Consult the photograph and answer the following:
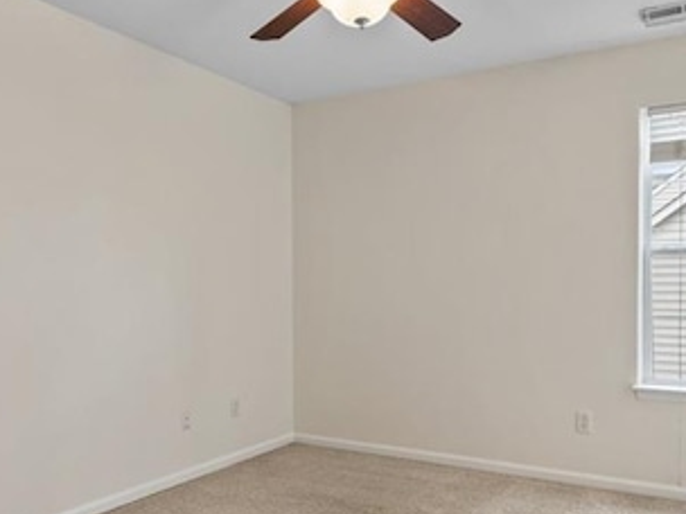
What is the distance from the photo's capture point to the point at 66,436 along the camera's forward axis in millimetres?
3208

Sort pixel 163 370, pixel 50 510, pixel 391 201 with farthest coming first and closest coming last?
1. pixel 391 201
2. pixel 163 370
3. pixel 50 510

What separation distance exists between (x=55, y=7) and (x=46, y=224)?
105 centimetres

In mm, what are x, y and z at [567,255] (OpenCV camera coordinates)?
(1322, -1, 3928)

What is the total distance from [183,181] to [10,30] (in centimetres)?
125

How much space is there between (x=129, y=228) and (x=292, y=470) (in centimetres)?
181

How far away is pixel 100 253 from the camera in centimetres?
343

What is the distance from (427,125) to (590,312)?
1.59 m

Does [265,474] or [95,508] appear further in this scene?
[265,474]

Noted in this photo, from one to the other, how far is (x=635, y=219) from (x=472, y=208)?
0.96 metres

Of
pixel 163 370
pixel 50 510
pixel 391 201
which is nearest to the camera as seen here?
pixel 50 510

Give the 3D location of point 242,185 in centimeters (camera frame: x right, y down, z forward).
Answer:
(-68, -48, 447)

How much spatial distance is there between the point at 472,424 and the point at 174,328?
6.44ft

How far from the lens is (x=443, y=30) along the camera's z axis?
2630mm

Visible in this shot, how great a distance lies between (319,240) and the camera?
484 centimetres

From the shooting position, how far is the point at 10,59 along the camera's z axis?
3029 millimetres

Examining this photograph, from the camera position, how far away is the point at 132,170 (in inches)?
143

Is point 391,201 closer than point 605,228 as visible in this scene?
No

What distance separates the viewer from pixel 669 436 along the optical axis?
3618 mm

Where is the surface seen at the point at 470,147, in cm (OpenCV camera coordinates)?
(81, -69, 426)

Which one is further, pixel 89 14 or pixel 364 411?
pixel 364 411

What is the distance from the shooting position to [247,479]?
392 centimetres

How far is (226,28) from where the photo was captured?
3497mm
